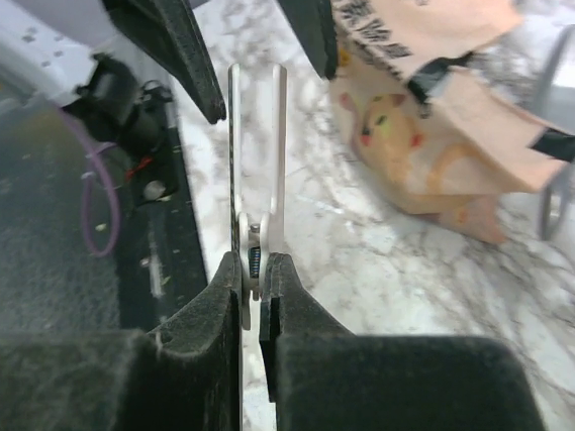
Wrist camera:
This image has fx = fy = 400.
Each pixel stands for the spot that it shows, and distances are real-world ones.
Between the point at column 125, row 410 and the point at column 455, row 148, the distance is 0.291 meters.
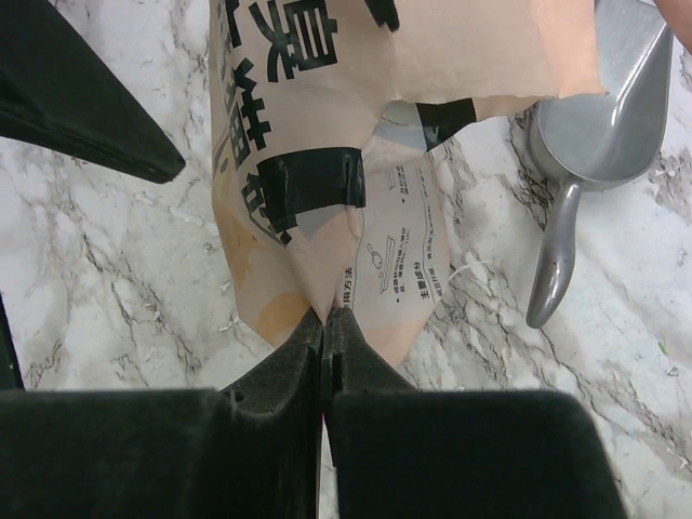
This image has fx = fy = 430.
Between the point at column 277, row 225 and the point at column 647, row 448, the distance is 0.296 meters.
